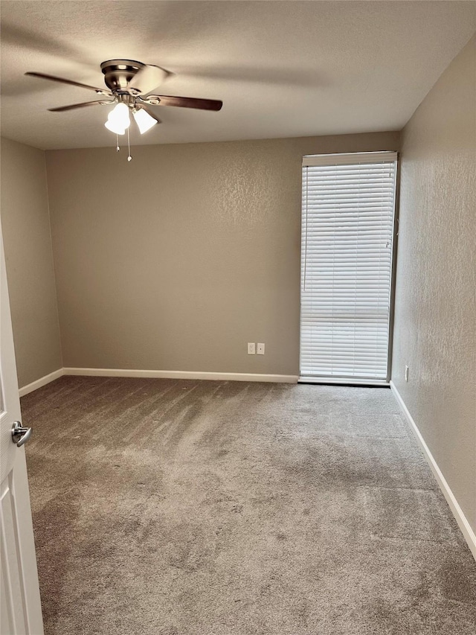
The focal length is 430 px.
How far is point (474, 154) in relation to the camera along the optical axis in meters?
2.12

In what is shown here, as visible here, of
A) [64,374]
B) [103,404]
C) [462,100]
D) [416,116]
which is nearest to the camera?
[462,100]

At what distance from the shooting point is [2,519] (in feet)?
4.12

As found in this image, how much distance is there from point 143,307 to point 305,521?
3.05m

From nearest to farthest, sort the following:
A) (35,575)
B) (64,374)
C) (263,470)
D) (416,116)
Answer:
1. (35,575)
2. (263,470)
3. (416,116)
4. (64,374)

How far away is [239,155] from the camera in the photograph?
4289 millimetres

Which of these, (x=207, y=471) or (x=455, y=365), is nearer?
(x=455, y=365)

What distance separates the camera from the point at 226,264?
4.48 m

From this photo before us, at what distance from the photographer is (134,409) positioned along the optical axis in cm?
387

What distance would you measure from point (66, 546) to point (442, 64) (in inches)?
128

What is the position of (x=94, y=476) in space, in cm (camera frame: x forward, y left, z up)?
(275, 91, -101)

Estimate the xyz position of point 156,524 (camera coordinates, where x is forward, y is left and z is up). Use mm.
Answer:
(2266, 425, -1078)

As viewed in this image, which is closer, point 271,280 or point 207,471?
point 207,471

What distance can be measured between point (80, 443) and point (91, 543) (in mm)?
1190

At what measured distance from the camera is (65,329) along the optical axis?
4.89m

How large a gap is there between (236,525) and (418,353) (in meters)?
1.82

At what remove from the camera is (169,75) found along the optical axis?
2.60m

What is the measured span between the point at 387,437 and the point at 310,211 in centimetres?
222

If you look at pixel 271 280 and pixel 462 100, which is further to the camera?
pixel 271 280

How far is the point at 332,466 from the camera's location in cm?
283

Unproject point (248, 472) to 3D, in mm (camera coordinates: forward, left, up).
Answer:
(2756, -64, -981)

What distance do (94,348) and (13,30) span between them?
3.36 metres

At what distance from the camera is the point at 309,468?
280 centimetres
